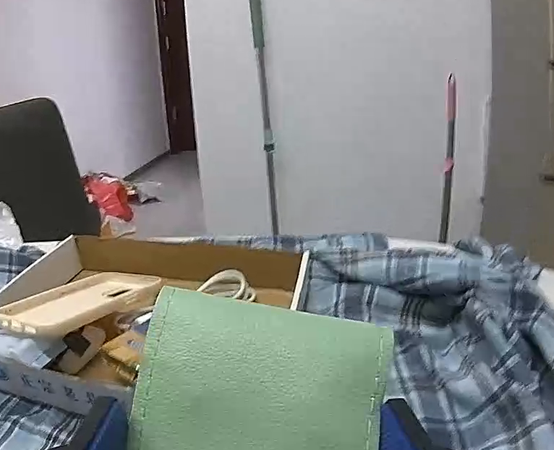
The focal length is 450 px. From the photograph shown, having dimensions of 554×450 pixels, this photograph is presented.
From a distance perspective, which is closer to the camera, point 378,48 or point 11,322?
point 11,322

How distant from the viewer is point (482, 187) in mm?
1354

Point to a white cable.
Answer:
[231, 283]

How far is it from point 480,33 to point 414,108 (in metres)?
0.335

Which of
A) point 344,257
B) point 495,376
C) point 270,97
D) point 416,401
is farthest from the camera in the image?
point 270,97

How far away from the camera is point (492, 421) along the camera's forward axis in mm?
229

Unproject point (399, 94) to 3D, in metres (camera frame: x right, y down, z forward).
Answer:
(0.378, -0.409, 1.299)

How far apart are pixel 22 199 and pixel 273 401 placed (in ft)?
3.818

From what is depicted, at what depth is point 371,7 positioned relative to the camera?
4.001 ft

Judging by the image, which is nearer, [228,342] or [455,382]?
[228,342]

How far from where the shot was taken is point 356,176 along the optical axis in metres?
1.415

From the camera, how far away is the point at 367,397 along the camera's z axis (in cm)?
11.1

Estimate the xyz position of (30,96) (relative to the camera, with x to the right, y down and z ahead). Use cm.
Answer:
(-141.9, -80.6, 226.0)

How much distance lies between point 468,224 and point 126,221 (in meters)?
1.971

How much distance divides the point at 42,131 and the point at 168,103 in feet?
10.821

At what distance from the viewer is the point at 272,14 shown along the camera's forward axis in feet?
4.194

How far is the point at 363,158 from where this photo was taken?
4.560ft

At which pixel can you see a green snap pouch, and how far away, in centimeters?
[256, 443], 10.6 centimeters

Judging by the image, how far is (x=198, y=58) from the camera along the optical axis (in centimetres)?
136.3
